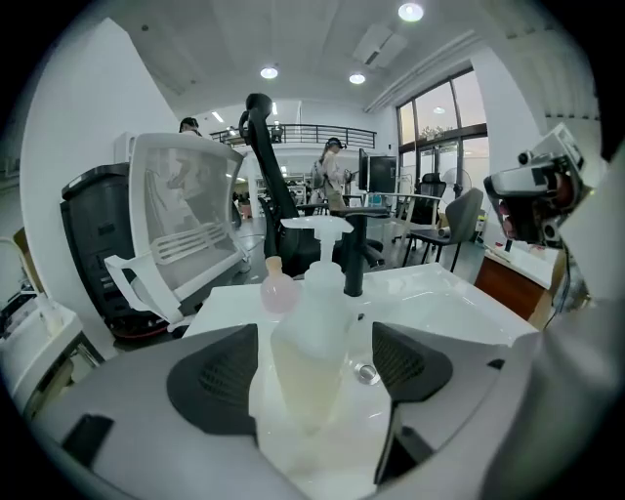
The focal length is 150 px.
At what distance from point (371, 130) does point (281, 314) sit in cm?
732.4

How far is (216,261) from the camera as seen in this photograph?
555mm

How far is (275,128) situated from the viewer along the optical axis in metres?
4.627

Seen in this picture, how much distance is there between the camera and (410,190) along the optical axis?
4345mm

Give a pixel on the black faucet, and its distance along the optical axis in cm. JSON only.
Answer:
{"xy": [354, 257], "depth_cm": 30.0}

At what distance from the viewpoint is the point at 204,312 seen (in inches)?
10.95

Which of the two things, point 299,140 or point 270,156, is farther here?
point 299,140

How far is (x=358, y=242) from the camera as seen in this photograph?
28.5 cm

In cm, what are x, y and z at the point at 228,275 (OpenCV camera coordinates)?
(-37.8, 10.1, 59.0)

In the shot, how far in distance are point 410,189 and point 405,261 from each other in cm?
450.6

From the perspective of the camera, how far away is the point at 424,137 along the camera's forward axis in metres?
3.288

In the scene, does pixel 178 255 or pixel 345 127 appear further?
pixel 345 127

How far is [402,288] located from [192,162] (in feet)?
2.343

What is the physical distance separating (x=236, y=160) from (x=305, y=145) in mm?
5724

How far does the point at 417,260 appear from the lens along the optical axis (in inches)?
65.20

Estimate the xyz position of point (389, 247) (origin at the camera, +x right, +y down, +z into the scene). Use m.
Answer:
(1.145, -0.080, 2.115)

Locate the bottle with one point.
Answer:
[311,337]

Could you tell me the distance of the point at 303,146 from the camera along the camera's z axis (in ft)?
16.060

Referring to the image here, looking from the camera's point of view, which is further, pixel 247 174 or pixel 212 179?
pixel 247 174
